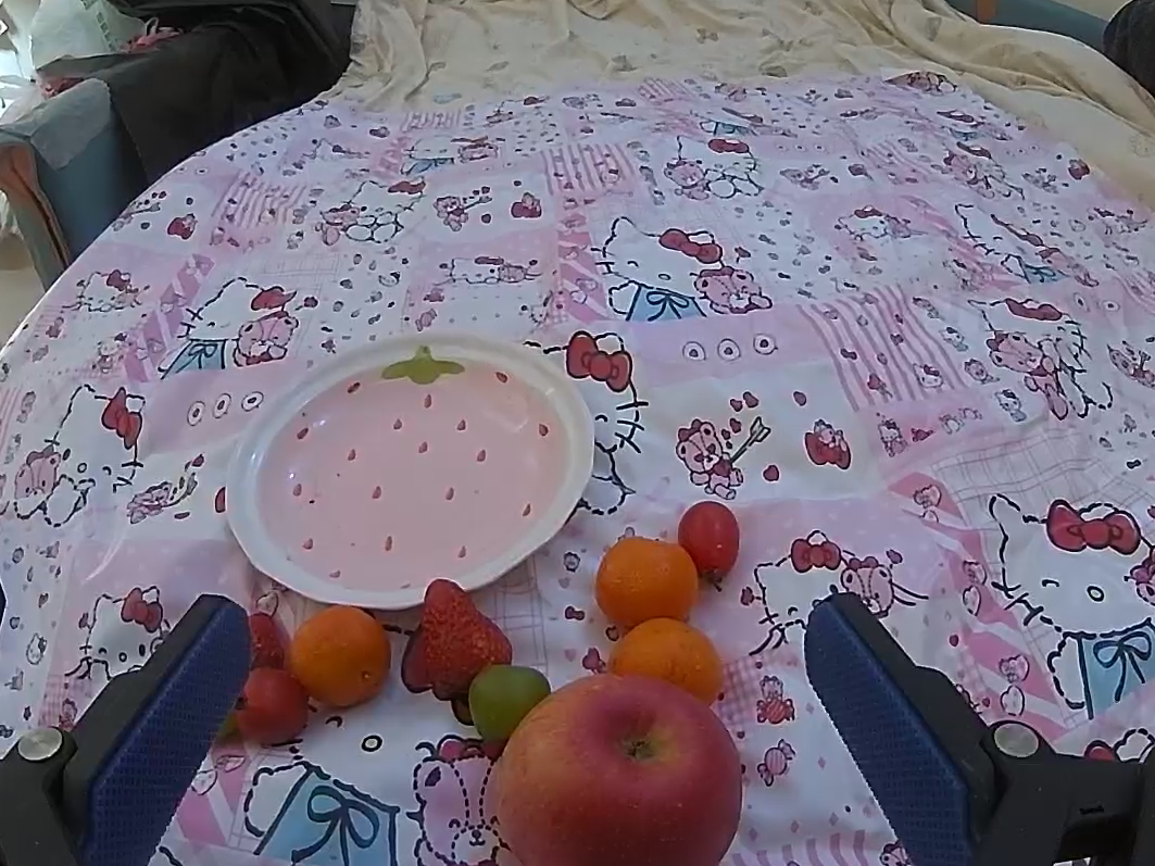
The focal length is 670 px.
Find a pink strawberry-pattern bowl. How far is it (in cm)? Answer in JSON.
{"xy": [414, 459], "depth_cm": 37.8}
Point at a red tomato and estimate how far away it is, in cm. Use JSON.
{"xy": [710, 528], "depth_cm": 28.7}
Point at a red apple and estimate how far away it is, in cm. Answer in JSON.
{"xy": [619, 778], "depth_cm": 16.8}
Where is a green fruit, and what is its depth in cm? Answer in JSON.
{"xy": [504, 690], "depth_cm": 23.2}
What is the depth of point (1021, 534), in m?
0.258
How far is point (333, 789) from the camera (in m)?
0.211
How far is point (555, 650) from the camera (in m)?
0.272
